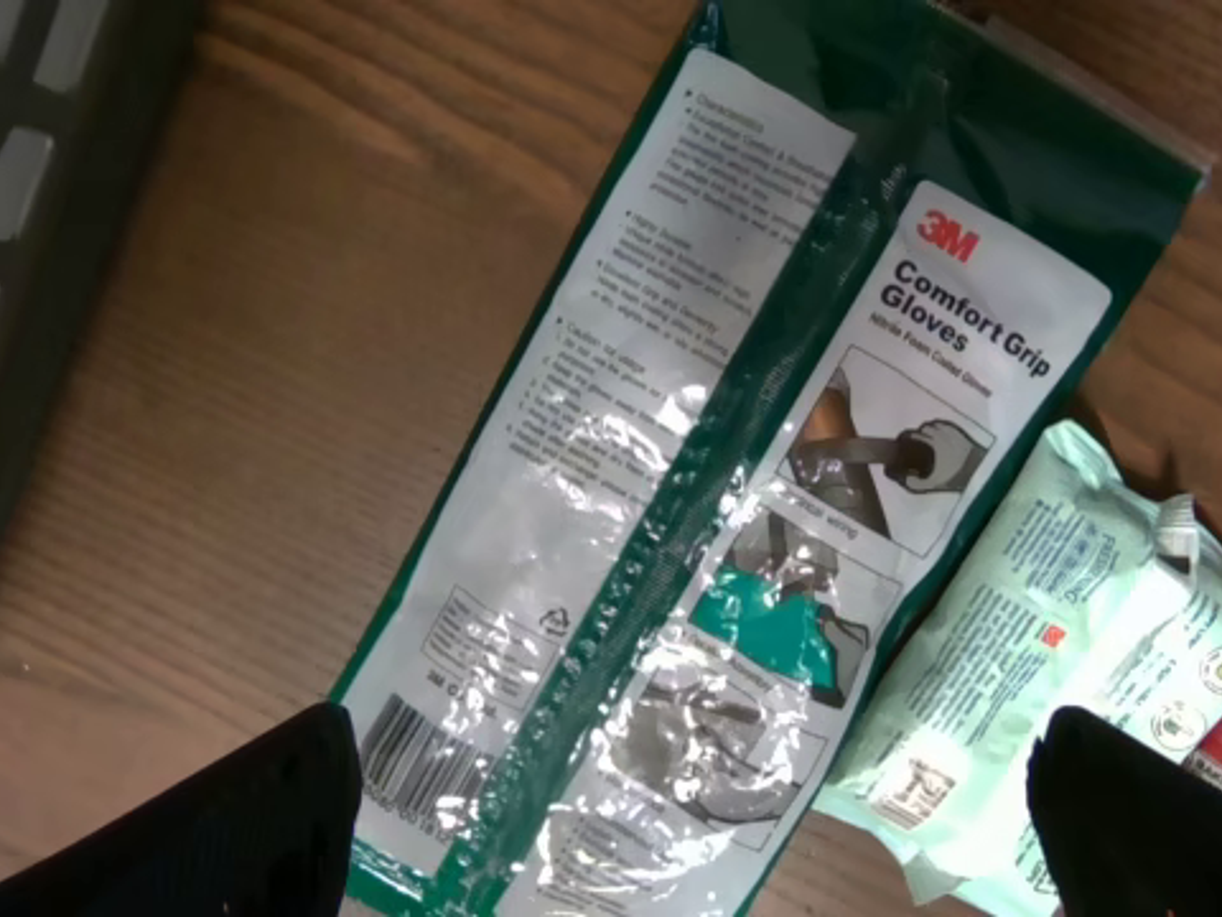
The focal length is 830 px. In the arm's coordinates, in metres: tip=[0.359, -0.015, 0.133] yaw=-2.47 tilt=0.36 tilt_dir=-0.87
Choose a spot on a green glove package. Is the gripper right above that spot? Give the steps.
Green glove package: at (871, 238)
Spot straight below the gripper: (689, 539)
Error right in the image ≈ 0.046 m
Error up in the image ≈ 0.079 m
Image right, in the arm's axes = (cos(yaw), sin(yaw)) = (cos(-2.47), sin(-2.47)) = (-0.783, -0.622)
Image up, in the arm's axes = (-sin(yaw), cos(yaw)) = (0.622, -0.783)
Move = error right × image right + error up × image up = 0.046 × (-0.783, -0.622) + 0.079 × (0.622, -0.783) = (0.013, -0.090) m
Goal = tip + move = (0.359, -0.015) + (0.013, -0.090) = (0.372, -0.105) m
Distance to move = √(0.013² + (-0.090)²) = 0.091 m
Lined up (within 0.02 m)? 0.091 ≥ 0.02, so no
